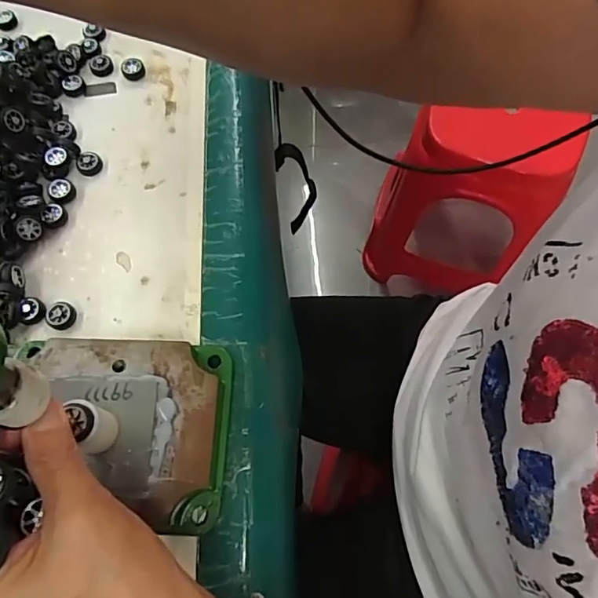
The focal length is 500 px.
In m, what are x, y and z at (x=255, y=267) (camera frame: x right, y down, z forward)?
(-0.034, -0.025, 0.389)

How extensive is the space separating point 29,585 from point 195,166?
311mm

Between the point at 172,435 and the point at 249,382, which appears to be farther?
the point at 249,382

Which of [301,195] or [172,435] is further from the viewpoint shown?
[301,195]

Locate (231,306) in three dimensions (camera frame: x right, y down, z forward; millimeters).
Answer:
(-49, 5, 364)

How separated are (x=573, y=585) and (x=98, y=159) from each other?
416 millimetres

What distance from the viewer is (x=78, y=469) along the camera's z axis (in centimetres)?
21.0

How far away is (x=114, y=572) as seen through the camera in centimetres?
19.1

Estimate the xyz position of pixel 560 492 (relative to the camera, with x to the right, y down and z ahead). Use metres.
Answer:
(0.117, 0.087, 0.226)

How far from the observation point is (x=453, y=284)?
1.096 metres

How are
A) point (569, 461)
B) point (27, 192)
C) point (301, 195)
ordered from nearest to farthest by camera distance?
point (569, 461) → point (27, 192) → point (301, 195)

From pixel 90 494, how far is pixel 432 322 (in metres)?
0.392

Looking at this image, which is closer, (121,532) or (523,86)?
(121,532)

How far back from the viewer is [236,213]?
396mm

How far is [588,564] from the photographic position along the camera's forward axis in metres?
0.208

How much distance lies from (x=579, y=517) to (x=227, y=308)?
0.798 feet

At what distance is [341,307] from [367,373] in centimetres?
8.6

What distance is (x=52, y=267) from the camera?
0.380m

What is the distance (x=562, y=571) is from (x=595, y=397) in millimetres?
79

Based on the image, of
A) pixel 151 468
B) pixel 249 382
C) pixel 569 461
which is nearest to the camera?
pixel 569 461

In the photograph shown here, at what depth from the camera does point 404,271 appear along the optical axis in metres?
1.147

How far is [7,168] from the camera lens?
1.281ft

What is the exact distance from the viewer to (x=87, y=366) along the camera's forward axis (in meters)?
0.317
